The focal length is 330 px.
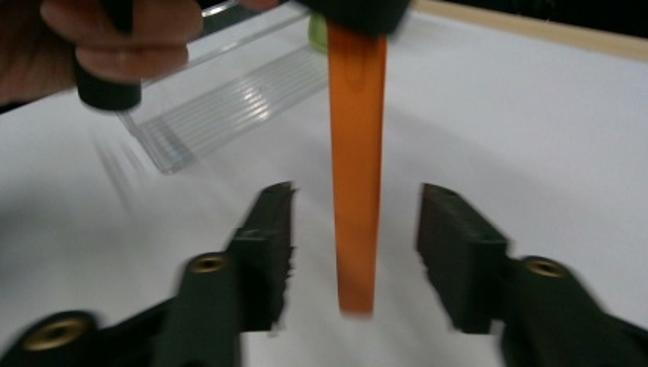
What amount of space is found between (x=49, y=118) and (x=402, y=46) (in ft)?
1.327

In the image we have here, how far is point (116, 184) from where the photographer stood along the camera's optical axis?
272 millimetres

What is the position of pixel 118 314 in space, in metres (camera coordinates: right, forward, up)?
(-0.118, 0.189, -0.075)

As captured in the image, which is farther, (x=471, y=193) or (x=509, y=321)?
(x=471, y=193)

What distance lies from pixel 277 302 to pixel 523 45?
374 millimetres

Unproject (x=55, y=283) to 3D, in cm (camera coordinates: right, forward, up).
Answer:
(-17.2, 21.1, -6.4)

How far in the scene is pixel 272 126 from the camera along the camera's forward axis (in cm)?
29.7

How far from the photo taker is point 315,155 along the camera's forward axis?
0.261 m

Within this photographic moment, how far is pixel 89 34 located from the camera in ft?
0.431

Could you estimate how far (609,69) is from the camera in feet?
0.934

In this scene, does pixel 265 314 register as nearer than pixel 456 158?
Yes

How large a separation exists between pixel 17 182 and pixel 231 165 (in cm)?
20.2

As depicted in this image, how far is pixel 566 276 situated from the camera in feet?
0.212

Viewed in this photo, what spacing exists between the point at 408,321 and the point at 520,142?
0.518 ft

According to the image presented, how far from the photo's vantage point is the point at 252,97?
0.336 m

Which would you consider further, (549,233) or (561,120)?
(561,120)

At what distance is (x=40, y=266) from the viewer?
222 millimetres
